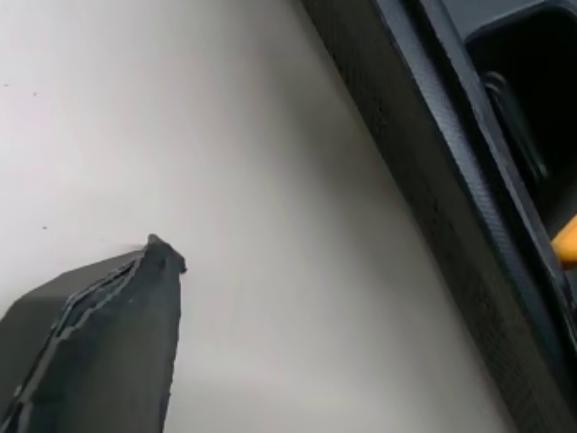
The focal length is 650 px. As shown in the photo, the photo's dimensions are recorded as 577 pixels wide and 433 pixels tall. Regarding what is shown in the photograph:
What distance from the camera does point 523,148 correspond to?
10.9 cm

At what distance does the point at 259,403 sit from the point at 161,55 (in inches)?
2.22

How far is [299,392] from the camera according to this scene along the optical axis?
102 millimetres

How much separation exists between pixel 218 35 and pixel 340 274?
4.3 centimetres

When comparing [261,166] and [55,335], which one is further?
[261,166]

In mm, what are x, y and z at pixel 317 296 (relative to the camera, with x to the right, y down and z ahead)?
(5, 13, 105)

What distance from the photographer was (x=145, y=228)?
10.2cm

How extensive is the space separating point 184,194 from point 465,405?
58 mm

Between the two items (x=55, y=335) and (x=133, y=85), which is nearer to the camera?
(x=55, y=335)

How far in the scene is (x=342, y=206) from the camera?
108 millimetres

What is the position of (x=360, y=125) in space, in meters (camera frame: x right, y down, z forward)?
(0.012, -0.015, 0.110)

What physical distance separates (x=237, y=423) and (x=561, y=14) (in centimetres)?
8.1

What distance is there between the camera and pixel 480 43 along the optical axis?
0.325 ft

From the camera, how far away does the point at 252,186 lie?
0.106 m

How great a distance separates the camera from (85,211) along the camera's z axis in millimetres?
101

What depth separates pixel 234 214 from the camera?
4.12 inches

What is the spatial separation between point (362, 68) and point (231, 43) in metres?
0.023

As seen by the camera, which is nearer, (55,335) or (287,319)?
(55,335)

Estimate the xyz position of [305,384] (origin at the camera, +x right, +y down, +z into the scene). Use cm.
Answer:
(0.3, 2.7, 10.3)

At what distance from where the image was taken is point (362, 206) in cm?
10.9
